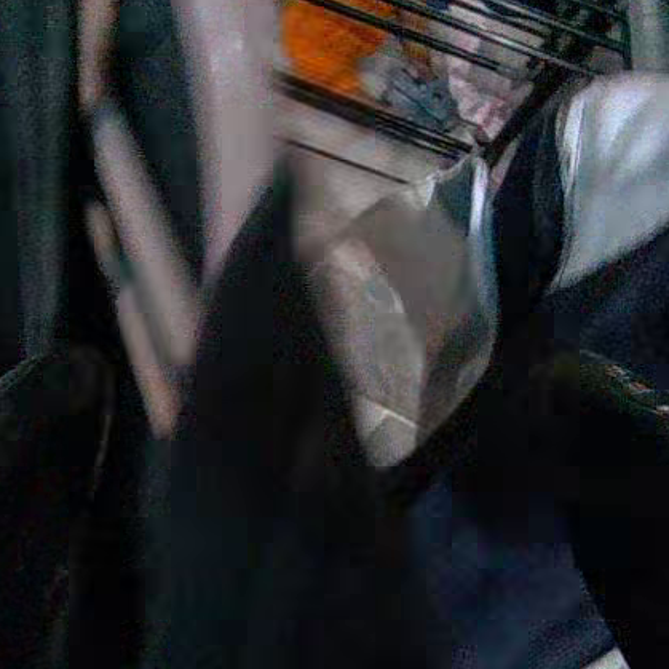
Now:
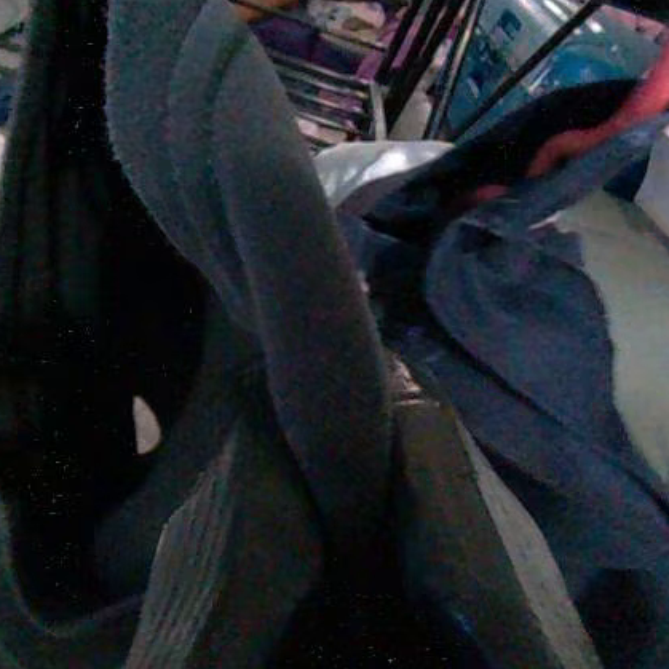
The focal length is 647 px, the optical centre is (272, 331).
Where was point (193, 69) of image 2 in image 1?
moved
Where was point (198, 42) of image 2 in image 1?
moved
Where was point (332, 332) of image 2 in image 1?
moved
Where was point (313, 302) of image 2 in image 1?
moved
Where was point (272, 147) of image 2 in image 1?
moved
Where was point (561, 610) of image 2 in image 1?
on the gripper
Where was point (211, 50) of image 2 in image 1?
moved
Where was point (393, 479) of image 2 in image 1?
on the gripper
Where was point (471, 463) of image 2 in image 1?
on the gripper
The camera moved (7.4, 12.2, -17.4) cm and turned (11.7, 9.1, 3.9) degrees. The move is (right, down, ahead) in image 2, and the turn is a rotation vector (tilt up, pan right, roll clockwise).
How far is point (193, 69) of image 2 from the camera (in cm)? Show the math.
In image 1: it moved, so can't triangulate
Depth ≈ 7.2 cm
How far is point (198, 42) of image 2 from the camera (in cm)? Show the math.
In image 1: it moved, so can't triangulate
Depth ≈ 7.3 cm
